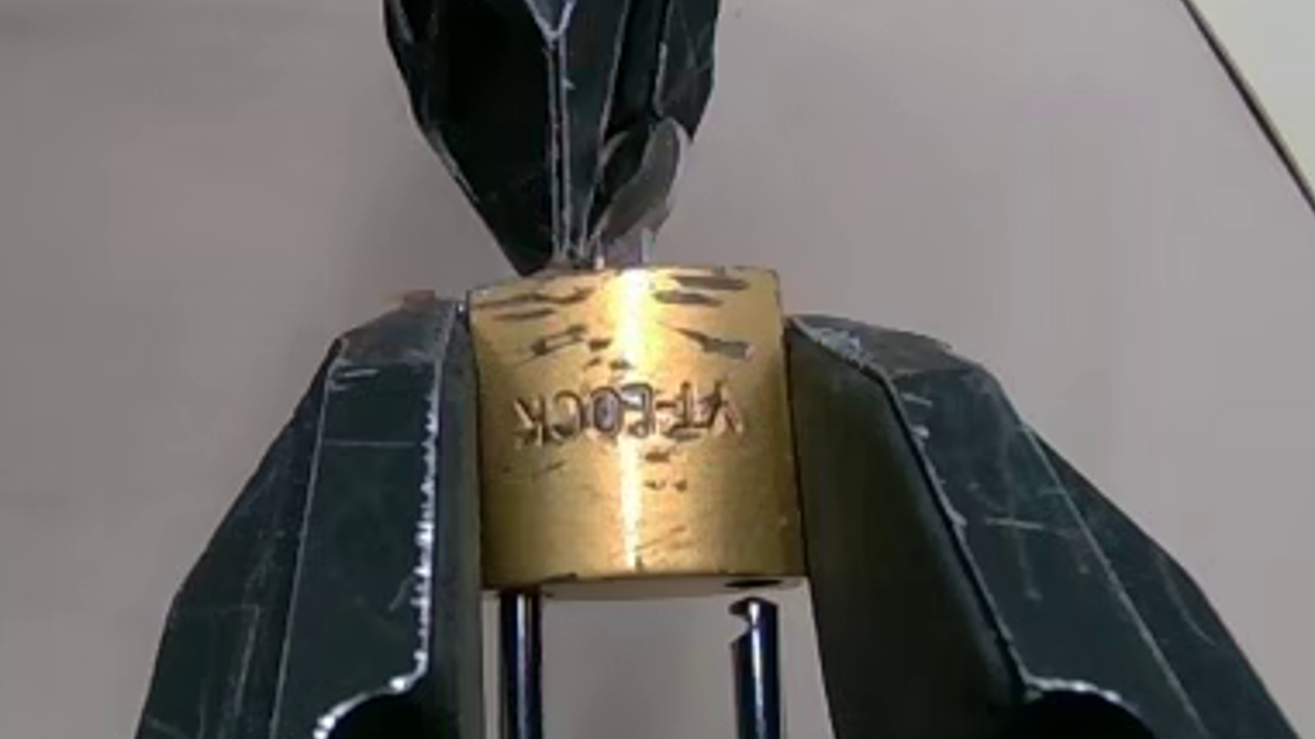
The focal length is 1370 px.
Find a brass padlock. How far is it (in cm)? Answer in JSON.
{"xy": [633, 395], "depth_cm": 10.0}
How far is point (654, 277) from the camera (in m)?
0.106
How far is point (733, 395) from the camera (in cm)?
10.1
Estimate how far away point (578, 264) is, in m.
0.114
